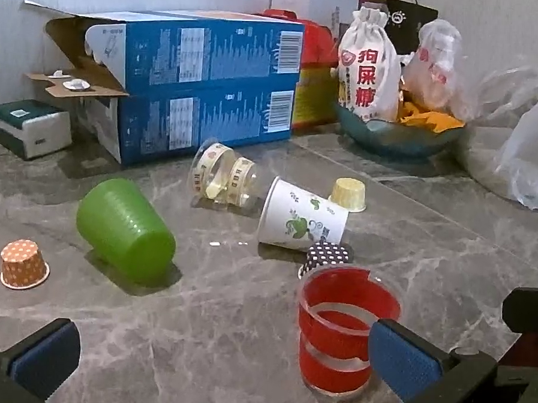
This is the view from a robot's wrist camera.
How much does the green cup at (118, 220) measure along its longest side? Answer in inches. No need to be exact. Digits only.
4

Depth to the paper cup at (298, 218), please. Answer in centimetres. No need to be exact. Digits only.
42

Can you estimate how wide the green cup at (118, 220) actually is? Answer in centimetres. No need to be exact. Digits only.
7

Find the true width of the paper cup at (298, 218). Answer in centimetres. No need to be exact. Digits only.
8

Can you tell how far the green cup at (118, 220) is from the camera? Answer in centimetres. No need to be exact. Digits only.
39

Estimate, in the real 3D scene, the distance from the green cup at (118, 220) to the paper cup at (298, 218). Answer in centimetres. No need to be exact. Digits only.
17

